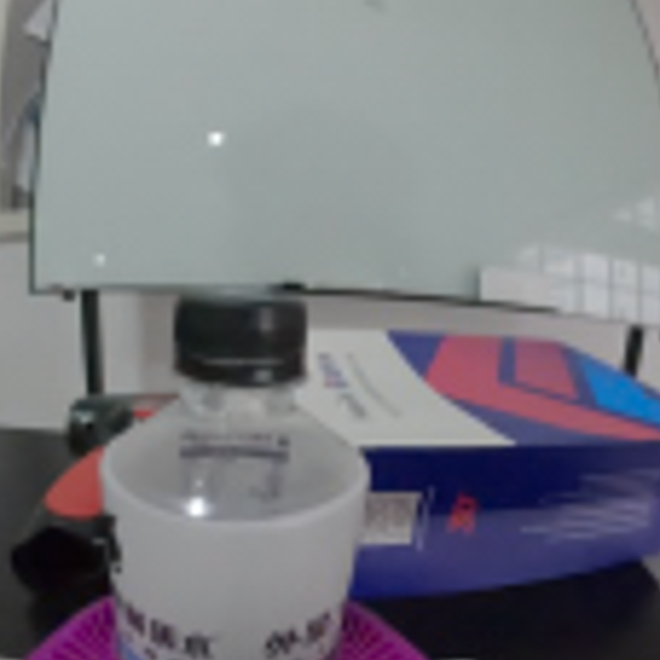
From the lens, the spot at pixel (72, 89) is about 68.6 centimeters away.
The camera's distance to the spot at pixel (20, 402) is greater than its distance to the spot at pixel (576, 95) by 37.9 centimeters.
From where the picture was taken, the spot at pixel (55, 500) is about 25.6 centimeters away.
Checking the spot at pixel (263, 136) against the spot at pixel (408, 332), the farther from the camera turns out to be the spot at pixel (263, 136).
